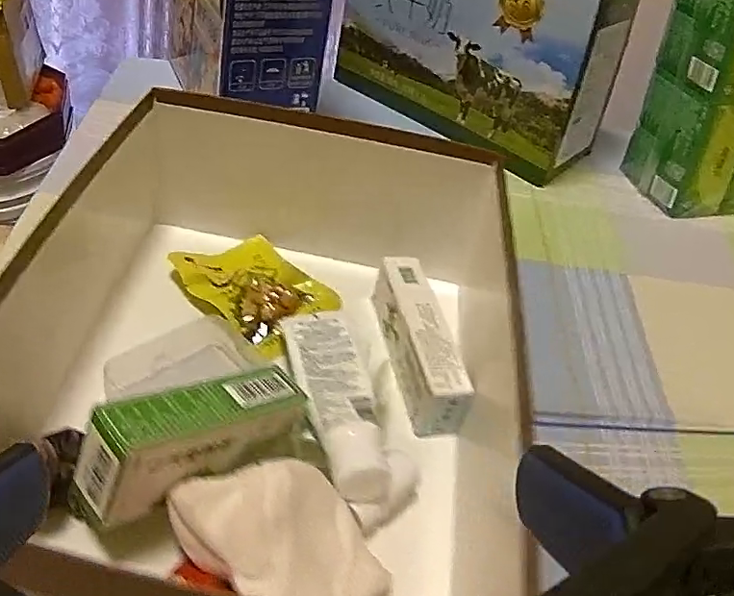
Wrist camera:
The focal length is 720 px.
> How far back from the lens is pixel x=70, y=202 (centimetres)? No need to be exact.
approximately 36 centimeters
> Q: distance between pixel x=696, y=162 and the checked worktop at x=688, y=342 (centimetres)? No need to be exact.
approximately 21 centimeters
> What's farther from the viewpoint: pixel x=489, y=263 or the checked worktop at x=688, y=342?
the checked worktop at x=688, y=342
